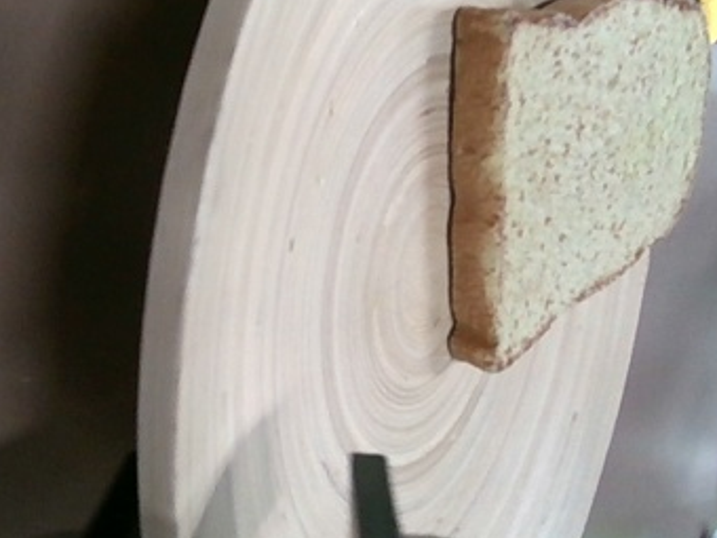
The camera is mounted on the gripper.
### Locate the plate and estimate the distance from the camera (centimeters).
<344, 129>, 19.6 cm

